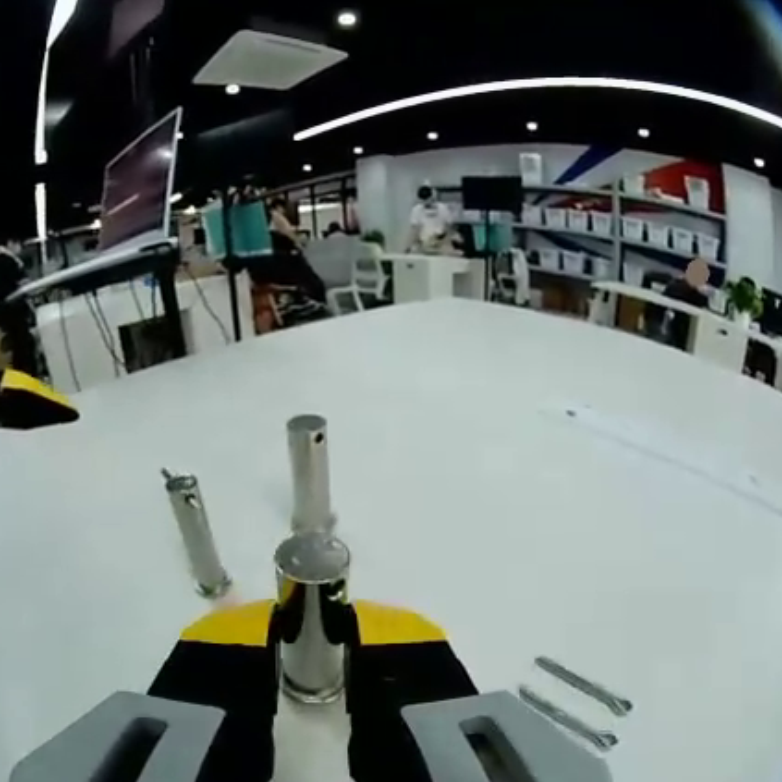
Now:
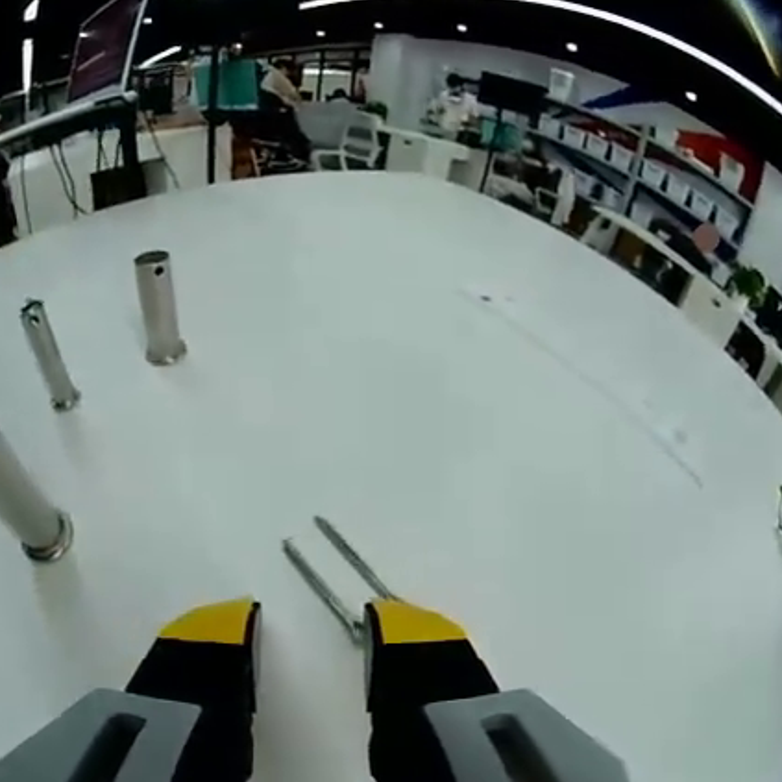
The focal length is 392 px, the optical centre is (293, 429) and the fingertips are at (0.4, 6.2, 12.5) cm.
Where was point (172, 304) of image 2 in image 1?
[326, 473]
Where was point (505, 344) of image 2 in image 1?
[600, 453]
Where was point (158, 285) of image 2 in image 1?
[314, 453]
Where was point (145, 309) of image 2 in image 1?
[296, 478]
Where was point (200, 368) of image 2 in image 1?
[355, 535]
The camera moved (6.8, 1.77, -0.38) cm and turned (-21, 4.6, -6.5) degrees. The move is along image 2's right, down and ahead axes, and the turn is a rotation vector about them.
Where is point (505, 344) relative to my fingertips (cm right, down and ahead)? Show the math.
Match in image 1: (600, 453)
Lens distortion: too large to triangulate
Estimated depth ~ 26.3 cm
Right of the camera ~ 16.2 cm
Down from the camera ~ -6.5 cm
Offset = (right, down, depth) - fingertips = (16.2, -6.5, 26.3) - (0.4, 6.2, 12.5) = (15.8, -12.7, 13.8) cm
Between the fingers? no
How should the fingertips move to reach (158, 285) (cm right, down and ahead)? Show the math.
Match in image 1: (314, 453)
Lens distortion: too large to triangulate
Estimated depth ~ 18.4 cm
Right of the camera ~ -7.0 cm
Down from the camera ~ -7.4 cm
Offset = (right, down, depth) - fingertips = (-7.0, -7.4, 18.4) - (0.4, 6.2, 12.5) = (-7.4, -13.6, 5.9) cm
Between the fingers? no
